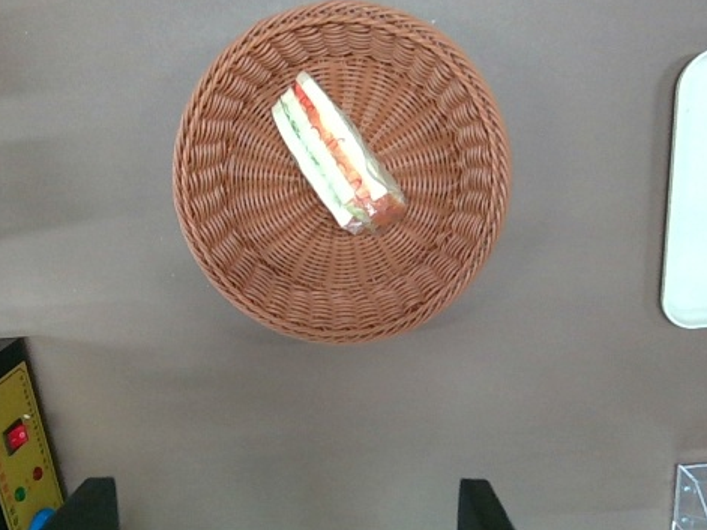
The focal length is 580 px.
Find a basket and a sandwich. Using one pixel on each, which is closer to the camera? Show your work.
Basket: pixel (243, 234), depth ≈ 56.4 cm
Sandwich: pixel (335, 153), depth ≈ 45.5 cm
Comparison: 45.5 < 56.4
Answer: sandwich
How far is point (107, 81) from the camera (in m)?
0.536
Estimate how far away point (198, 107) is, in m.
0.487
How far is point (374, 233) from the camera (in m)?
0.558
